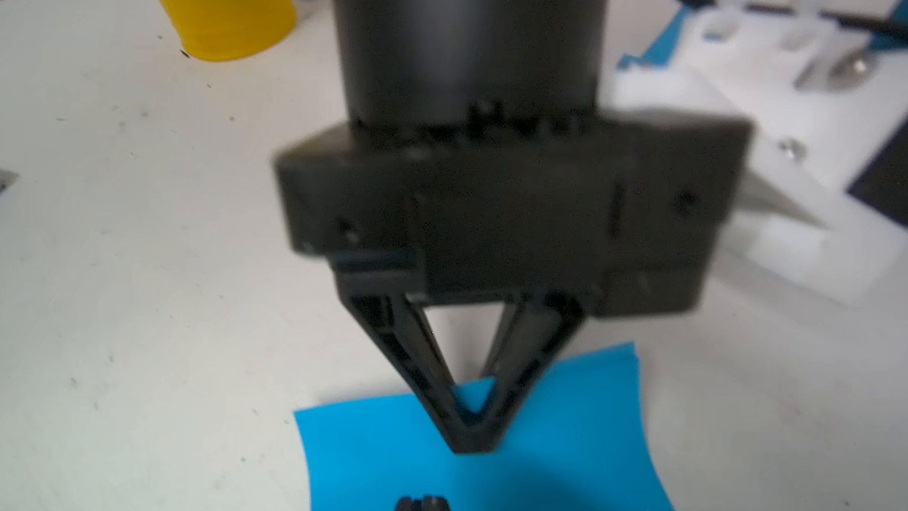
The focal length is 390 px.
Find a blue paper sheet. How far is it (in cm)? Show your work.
Location: (565, 490)
Opposite edges: (311, 507), (644, 436)
Span in the image = √((644 - 311)² + (507 - 436)²) = 340 px
Actual span ≈ 12.0 cm
Distance = focal length × actual span / span in the image = 390 × 12.0 / 340 = 13.8 cm
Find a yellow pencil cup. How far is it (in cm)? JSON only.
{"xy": [232, 13], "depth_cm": 26.6}
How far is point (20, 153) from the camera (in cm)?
25.1
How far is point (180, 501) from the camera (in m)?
0.14
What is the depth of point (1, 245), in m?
0.21
